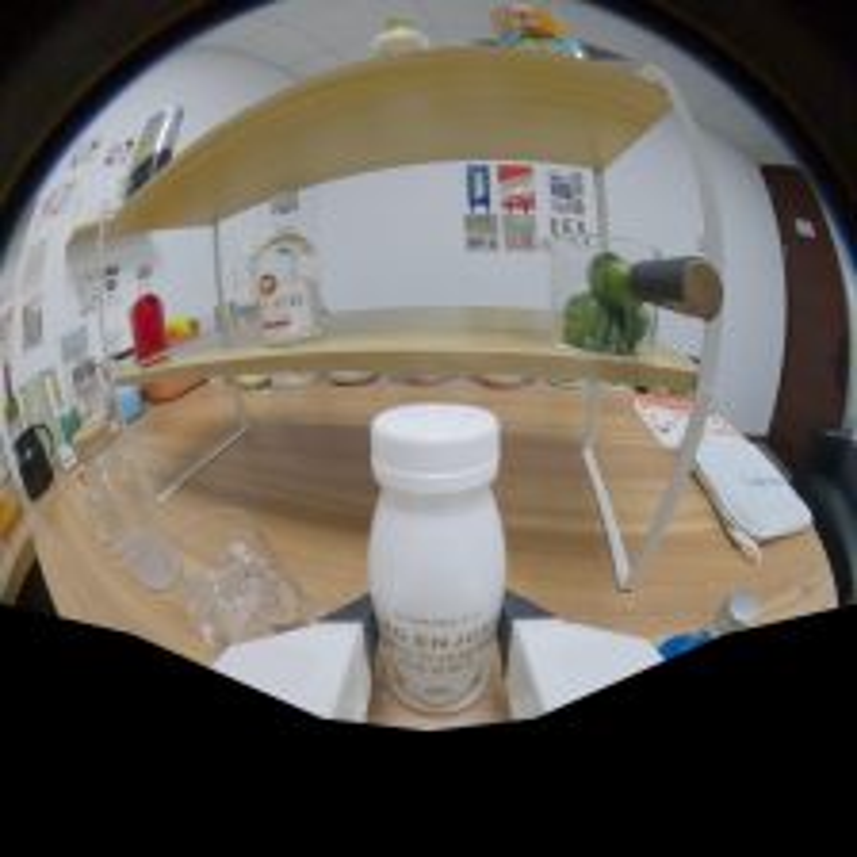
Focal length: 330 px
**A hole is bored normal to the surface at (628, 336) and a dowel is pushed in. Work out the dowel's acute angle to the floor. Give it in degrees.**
4°

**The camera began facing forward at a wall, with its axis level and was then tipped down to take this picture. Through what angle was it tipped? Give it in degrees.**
27°

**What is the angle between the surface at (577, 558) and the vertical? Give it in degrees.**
90°

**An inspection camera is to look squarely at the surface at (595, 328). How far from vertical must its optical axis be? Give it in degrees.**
89°

